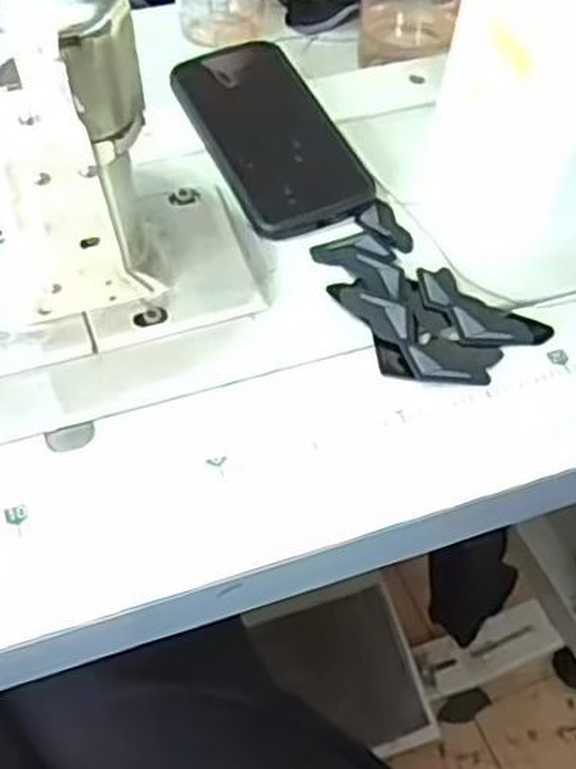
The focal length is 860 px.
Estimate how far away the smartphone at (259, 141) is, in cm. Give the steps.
Edges: (221, 48), (326, 226)
Real span across the view ≈ 13.4 cm
Span in the image = √((326 - 221)² + (226 - 48)²) = 207 px
Depth = focal length × real span / span in the image = 860 × 13.4 / 207 = 55.7 cm
